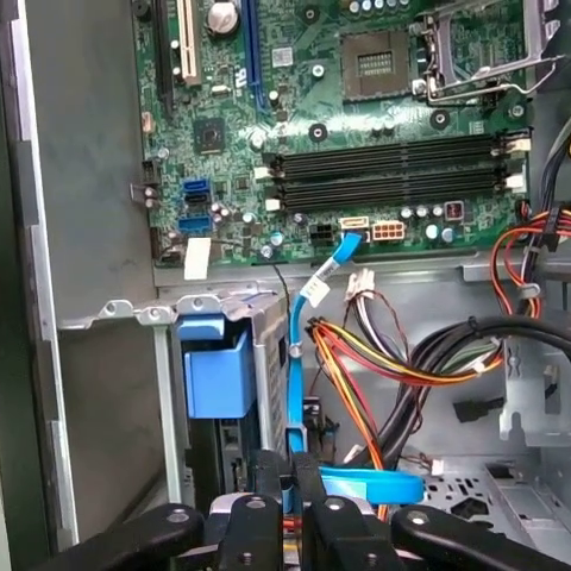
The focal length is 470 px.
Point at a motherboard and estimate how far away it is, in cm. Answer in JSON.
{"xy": [294, 133], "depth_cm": 30.3}
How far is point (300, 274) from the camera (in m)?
0.320
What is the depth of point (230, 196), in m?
0.314
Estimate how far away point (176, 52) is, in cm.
31.1
